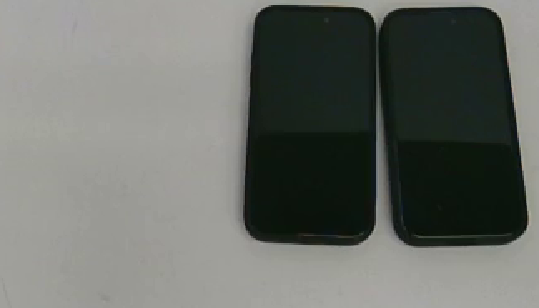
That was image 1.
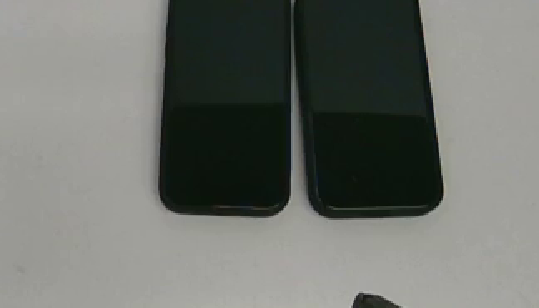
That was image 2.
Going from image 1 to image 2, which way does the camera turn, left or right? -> right
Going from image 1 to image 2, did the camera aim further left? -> no
